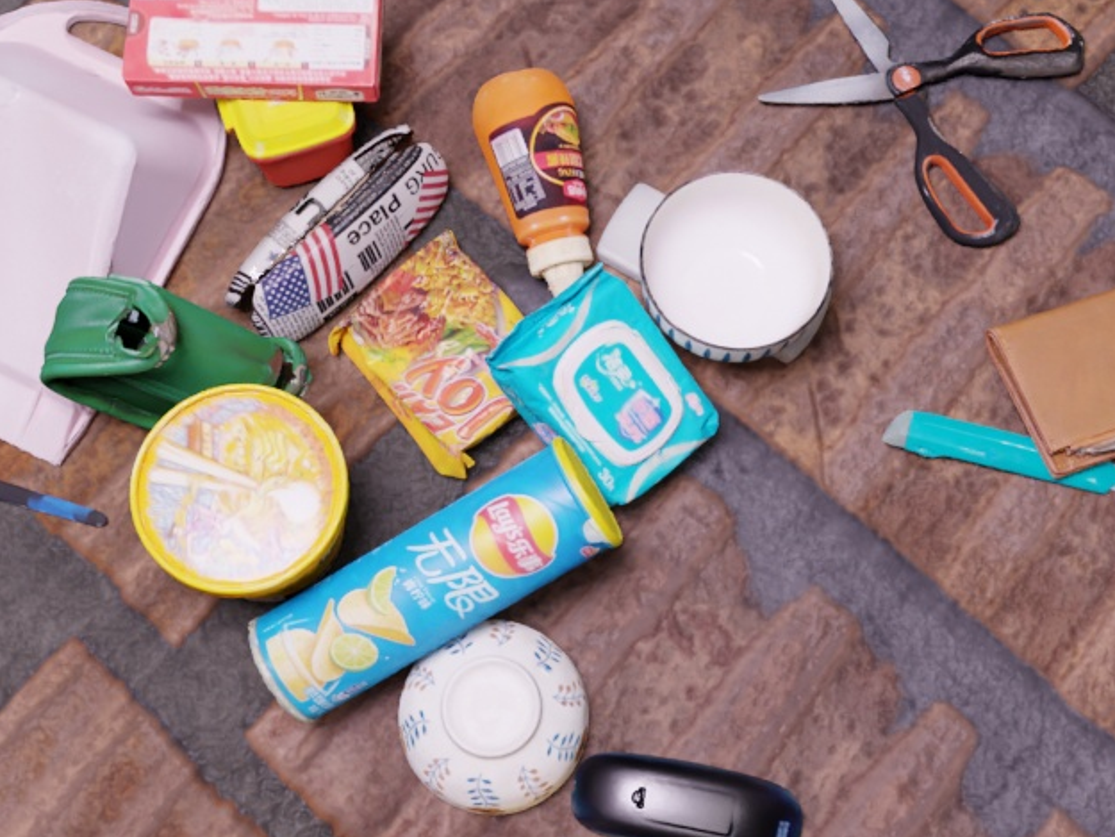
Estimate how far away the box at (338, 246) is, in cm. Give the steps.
Edge pixels: (254, 327), (433, 148)
Real size parallel to the image plane: about 15.9 cm
Size in pixels = sqrt((433 - 254)^2 + (327 - 148)^2) = 253 px
Focal length: about 1640 px
Depth = focal length * real size / size in pixels = 1640 * 15.9 / 253 = 103.1 cm
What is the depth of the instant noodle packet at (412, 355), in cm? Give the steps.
Edge pixels: (379, 279), (505, 424)
Real size parallel to the image plane: about 12.0 cm
Size in pixels = sqrt((505 - 379)^2 + (424 - 279)^2) = 192 px
Depth = focal length * real size / size in pixels = 1640 * 12.0 / 192 = 102.5 cm
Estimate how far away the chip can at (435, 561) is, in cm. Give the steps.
Edge pixels: (264, 683), (596, 486)
Real size parallel to the image plane: about 22.2 cm
Size in pixels = sqrt((596 - 264)^2 + (683 - 486)^2) = 386 px
Depth = focal length * real size / size in pixels = 1640 * 22.2 / 386 = 94.3 cm
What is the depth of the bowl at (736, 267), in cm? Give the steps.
Edge pixels: (641, 267), (833, 267)
Real size parallel to the image plane: about 11.8 cm
Size in pixels = 833 - 641 = 192 px
Depth = focal length * real size / size in pixels = 1640 * 11.8 / 192 = 100.8 cm
